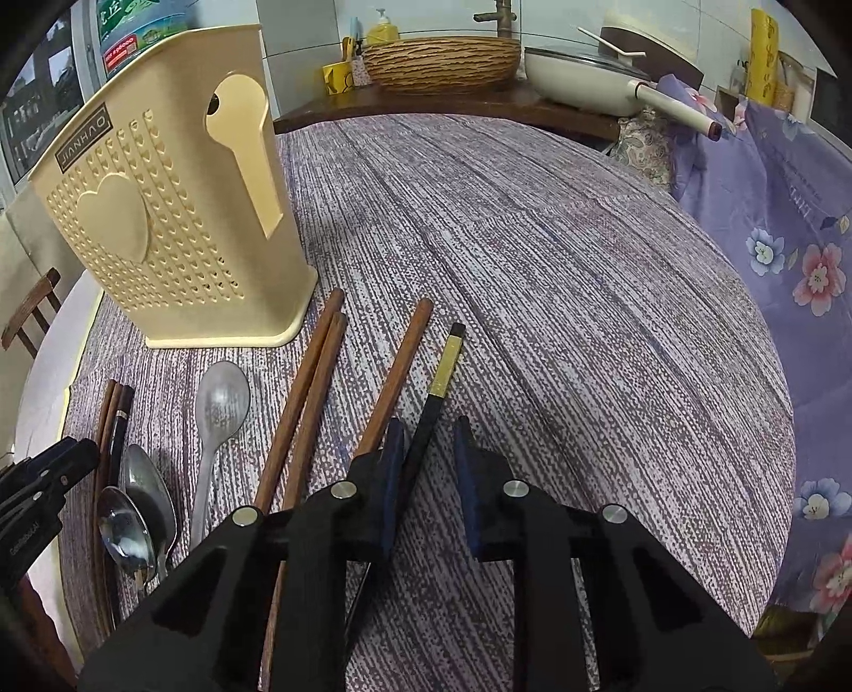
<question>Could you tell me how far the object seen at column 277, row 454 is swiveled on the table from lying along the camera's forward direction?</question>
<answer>13 degrees</answer>
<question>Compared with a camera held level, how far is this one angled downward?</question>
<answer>53 degrees</answer>
